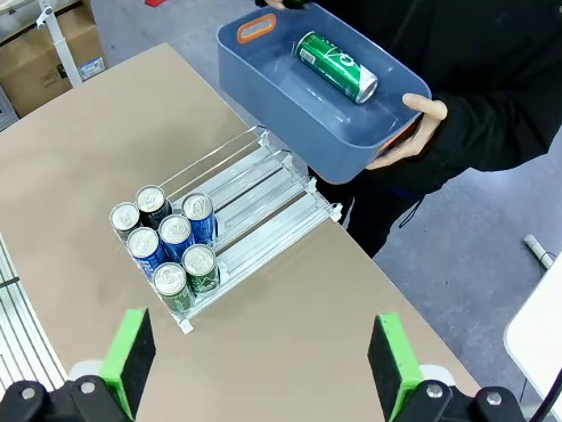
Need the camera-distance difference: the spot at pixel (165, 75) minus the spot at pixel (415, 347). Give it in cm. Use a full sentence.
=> Subtracting the depth of the spot at pixel (415, 347) from that of the spot at pixel (165, 75) gives 25.6 cm.
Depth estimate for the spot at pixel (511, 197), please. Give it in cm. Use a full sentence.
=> The camera sees the spot at pixel (511, 197) at a depth of 200.1 cm.
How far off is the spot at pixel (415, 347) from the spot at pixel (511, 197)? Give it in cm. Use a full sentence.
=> Going straight from the spot at pixel (511, 197) to the spot at pixel (415, 347) covers 166.4 cm.
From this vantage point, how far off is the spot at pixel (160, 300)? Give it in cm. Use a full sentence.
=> The camera sees the spot at pixel (160, 300) at a depth of 71.6 cm.
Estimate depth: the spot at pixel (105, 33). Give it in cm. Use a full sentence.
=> The depth of the spot at pixel (105, 33) is 226.0 cm.
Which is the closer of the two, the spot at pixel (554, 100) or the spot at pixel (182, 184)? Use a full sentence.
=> Of the spot at pixel (554, 100) and the spot at pixel (182, 184), the shallower in depth is the spot at pixel (554, 100).
